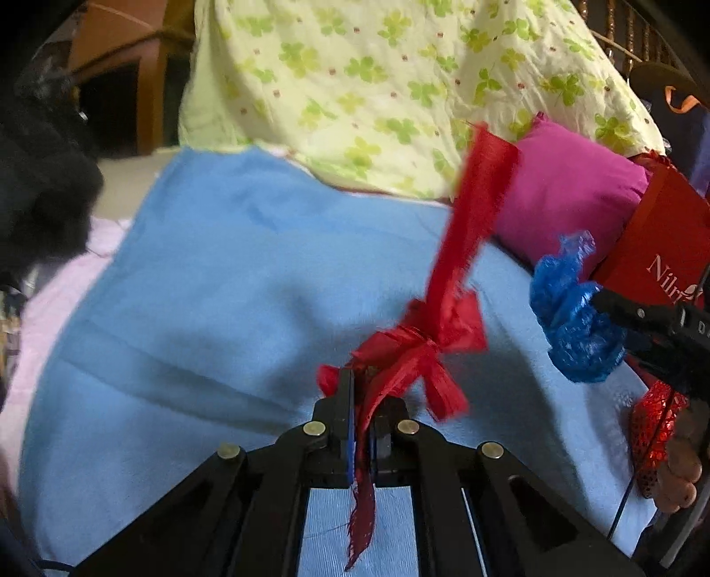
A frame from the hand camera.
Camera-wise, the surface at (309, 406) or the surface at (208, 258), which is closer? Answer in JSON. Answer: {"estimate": "surface at (309, 406)"}
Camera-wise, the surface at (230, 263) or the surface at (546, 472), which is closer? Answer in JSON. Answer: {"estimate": "surface at (546, 472)"}
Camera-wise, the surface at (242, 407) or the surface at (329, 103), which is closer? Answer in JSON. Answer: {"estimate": "surface at (242, 407)"}
